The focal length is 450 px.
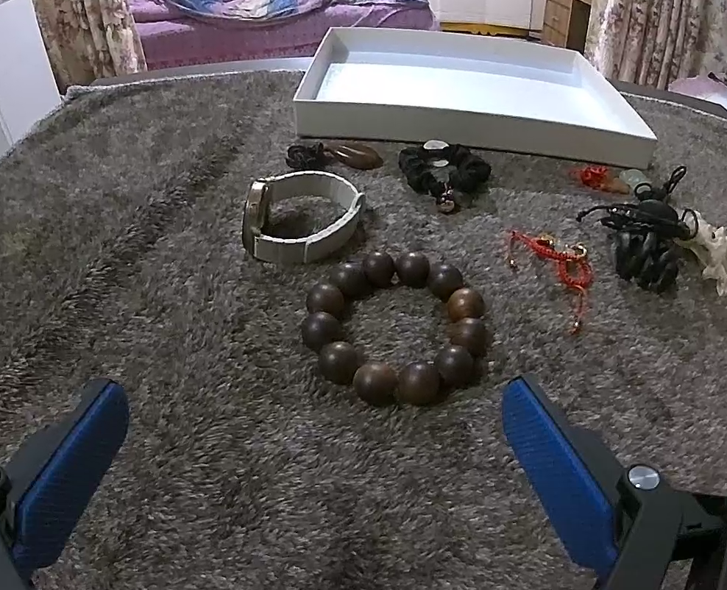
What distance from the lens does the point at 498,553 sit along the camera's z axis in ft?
0.53

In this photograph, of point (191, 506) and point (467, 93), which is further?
point (467, 93)

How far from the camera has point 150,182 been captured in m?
0.32

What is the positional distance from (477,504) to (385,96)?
38.3 cm

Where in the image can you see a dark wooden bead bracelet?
(394, 328)

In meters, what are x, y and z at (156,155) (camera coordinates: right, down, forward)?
(-0.178, -0.120, 0.351)

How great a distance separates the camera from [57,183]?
0.32 meters

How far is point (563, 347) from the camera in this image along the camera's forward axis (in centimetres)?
23.5

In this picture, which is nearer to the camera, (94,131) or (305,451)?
(305,451)

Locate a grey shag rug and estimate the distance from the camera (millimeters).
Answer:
(166, 243), 272 millimeters

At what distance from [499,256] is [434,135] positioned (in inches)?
5.43

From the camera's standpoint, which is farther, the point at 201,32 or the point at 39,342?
the point at 201,32

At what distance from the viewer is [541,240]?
285 mm

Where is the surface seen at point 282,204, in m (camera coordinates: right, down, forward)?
(-0.055, -0.062, 0.303)

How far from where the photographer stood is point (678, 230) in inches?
9.92

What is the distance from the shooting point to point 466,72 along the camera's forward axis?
19.09 inches

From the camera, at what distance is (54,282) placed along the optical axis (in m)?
0.25

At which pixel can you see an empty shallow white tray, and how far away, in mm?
(468,122), 346 mm

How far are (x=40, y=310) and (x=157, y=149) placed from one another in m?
0.19
